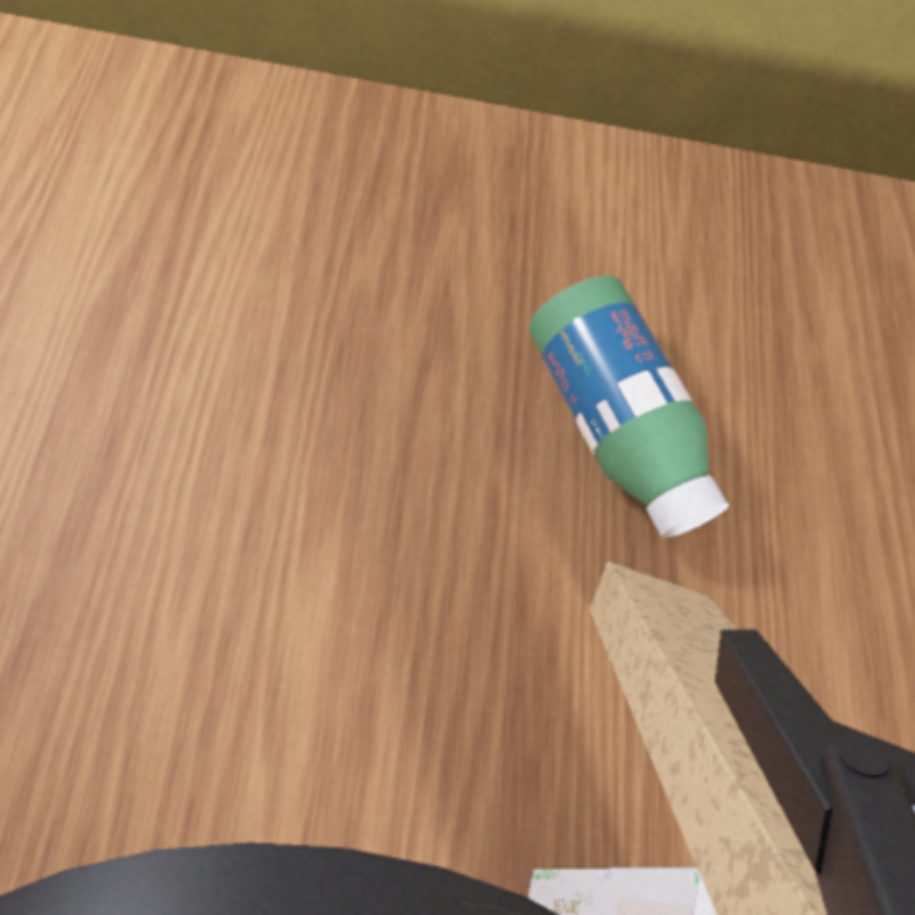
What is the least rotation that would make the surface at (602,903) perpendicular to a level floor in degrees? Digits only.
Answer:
0
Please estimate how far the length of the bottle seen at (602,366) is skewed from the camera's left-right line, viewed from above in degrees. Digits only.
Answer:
66
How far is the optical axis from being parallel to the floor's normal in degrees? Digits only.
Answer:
26
